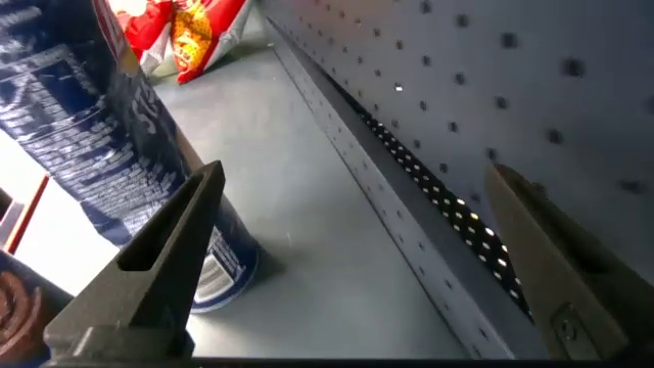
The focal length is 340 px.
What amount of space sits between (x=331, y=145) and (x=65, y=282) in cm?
24.3

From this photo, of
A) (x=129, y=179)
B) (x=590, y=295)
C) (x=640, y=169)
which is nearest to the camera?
(x=590, y=295)

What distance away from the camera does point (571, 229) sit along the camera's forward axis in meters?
0.08

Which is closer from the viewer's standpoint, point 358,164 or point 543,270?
point 543,270

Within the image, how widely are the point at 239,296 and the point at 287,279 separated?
34 millimetres

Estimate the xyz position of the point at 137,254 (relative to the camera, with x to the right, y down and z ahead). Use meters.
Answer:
(-0.048, 0.018, 0.085)

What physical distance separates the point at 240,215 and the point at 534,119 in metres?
0.22

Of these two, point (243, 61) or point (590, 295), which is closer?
point (590, 295)

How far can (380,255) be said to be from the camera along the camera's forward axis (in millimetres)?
224

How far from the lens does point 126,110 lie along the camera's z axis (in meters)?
0.13

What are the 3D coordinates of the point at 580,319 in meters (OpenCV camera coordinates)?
(0.056, 0.030, 0.073)

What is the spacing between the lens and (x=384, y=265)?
21.9 cm

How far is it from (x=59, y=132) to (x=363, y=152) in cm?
16.6

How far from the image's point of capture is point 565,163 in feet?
0.36

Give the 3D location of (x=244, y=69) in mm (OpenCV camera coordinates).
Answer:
(-118, -167, 488)

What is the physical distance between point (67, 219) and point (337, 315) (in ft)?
0.90

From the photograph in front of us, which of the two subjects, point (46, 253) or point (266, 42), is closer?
point (46, 253)

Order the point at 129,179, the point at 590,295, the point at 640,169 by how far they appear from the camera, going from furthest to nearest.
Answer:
1. the point at 129,179
2. the point at 640,169
3. the point at 590,295

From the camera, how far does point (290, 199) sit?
278 mm

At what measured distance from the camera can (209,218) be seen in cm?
11.2

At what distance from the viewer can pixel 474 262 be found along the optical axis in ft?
0.51

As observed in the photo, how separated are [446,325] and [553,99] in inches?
5.16

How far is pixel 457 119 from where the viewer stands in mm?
156
